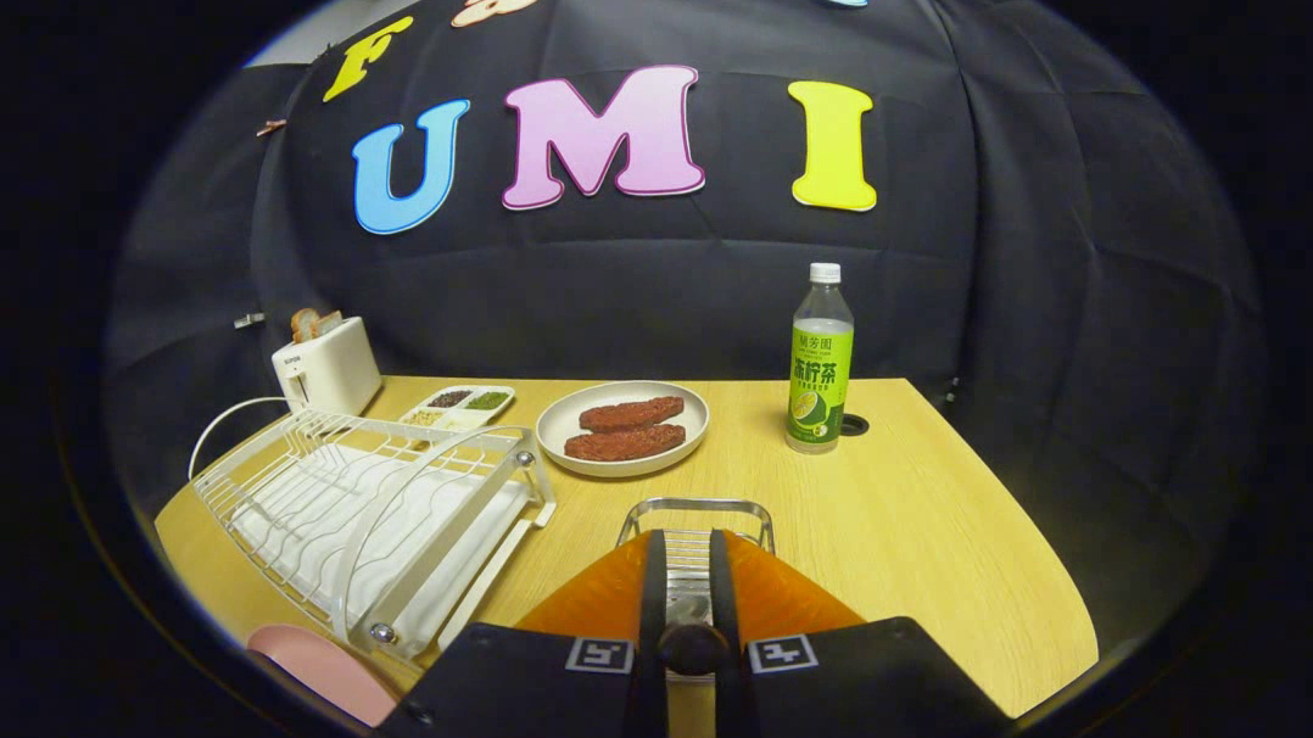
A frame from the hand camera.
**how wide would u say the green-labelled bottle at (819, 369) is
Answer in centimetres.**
6.0 centimetres

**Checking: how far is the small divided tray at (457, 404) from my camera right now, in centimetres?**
52.1 centimetres

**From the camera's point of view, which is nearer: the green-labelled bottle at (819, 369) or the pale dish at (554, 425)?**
the green-labelled bottle

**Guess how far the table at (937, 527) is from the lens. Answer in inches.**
10.3 inches

